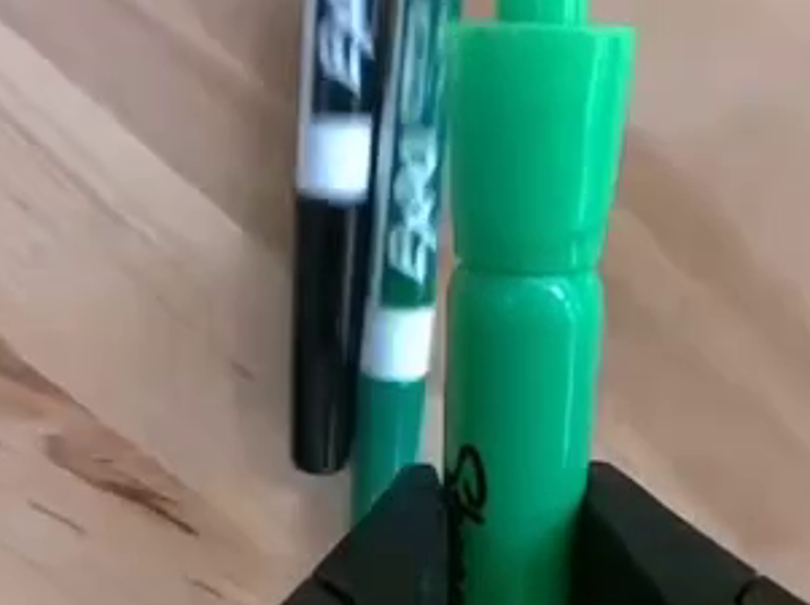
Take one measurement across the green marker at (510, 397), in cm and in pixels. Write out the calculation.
True span ≈ 1.5 cm
Edge pixels: (448, 393), (593, 403)
Apparent span = √((593 - 448)² + (403 - 393)²) = 145 px
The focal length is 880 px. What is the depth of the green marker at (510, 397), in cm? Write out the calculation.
Distance from the camera = focal length · true span / apparent span = 880 · 1.5 / 145 = 9.1 cm
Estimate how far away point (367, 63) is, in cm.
12.1
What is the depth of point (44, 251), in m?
0.143
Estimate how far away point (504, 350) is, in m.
0.085
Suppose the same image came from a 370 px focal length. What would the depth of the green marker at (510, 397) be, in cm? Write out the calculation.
Distance from the camera = focal length · true span / apparent span = 370 · 1.5 / 145 = 3.8 cm
